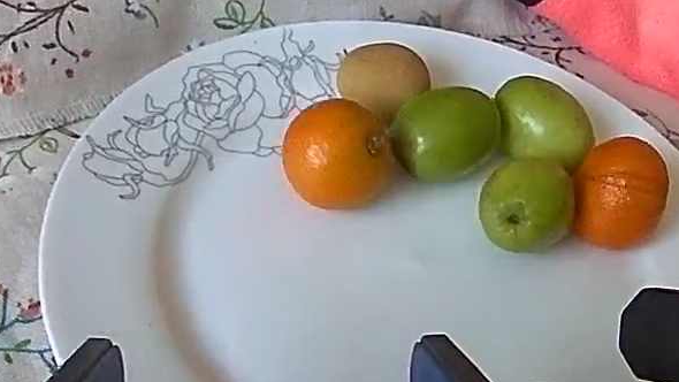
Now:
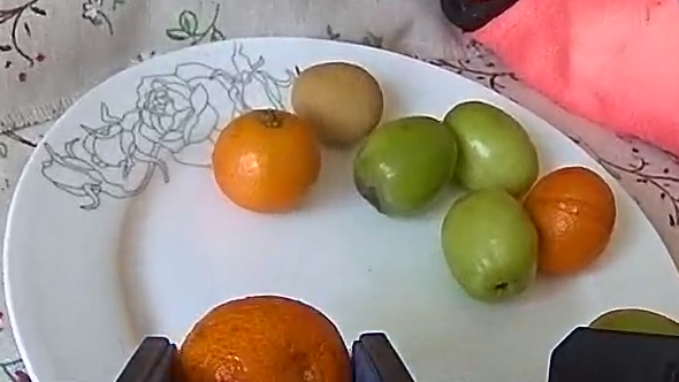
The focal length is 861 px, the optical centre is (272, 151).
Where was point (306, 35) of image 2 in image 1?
[358, 17]
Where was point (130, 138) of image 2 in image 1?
[174, 128]
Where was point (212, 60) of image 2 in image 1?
[260, 47]
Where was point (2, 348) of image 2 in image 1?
[39, 335]
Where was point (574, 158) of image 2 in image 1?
[631, 129]
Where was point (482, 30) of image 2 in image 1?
[543, 4]
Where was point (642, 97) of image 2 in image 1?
out of view
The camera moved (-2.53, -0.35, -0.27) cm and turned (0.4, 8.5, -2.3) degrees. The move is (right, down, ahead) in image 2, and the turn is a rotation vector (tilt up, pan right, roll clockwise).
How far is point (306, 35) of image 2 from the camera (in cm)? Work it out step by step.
Match in image 1: (358, 17)
Lens distortion: small
With the camera's turn undone = (358, 17) rotated by (-0.4, -8.5, 2.3) degrees = (235, 25)
Disparity in x = 235 - 306 = -71 px
Pixels from centre = 235 - 272 = -37 px
Depth = (focal length * move right - pixels from centre * move ahead) / disparity = (861 * (-2.53) - (-37) * (-0.27)) / (-71) = (-2178.33 - 9.99) / (-71) = -2188.32 / (-71) = 30.8 cm
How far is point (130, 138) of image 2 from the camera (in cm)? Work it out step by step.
Match in image 1: (174, 128)
Lens distortion: small
With the camera's turn undone = (174, 128) rotated by (-0.4, -8.5, 2.3) degrees = (42, 127)
Disparity in x = 42 - 130 = -88 px
Pixels from centre = 42 - 272 = -230 px
Depth = (focal length * move right - pixels from centre * move ahead) / disparity = (861 * (-2.53) - (-230) * (-0.27)) / (-88) = (-2178.33 - 62.1) / (-88) = -2240.43 / (-88) = 25.5 cm
